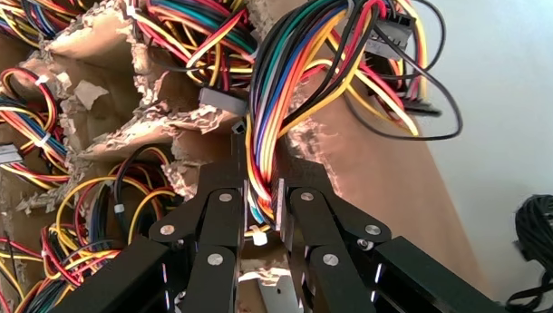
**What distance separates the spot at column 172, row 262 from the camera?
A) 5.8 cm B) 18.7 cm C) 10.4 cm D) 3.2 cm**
C)

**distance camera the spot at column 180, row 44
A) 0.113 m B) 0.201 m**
B)

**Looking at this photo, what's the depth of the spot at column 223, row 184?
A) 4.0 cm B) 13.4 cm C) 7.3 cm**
B)

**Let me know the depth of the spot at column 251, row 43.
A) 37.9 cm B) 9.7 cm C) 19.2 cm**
C)

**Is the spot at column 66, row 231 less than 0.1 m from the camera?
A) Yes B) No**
B)

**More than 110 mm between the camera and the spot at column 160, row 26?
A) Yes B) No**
A)

